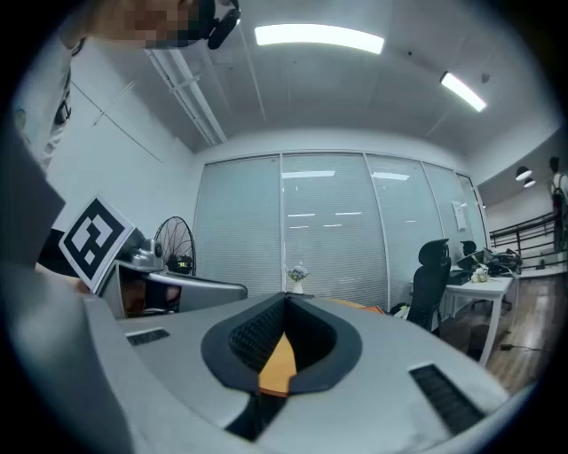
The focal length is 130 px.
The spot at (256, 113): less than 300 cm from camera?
yes
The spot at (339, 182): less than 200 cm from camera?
yes
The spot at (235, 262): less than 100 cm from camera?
no
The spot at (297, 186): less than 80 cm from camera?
no
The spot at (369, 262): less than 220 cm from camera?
yes
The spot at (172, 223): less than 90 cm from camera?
no
